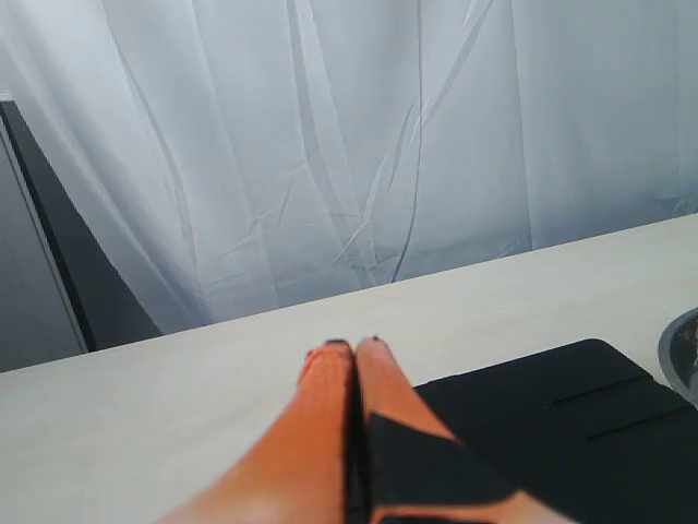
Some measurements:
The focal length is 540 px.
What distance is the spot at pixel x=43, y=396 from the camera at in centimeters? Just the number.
61.9
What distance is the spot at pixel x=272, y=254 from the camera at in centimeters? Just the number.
78.8
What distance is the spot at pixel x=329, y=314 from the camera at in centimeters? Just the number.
70.1
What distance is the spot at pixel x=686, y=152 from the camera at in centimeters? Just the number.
84.5
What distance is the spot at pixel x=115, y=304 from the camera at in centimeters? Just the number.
106.5
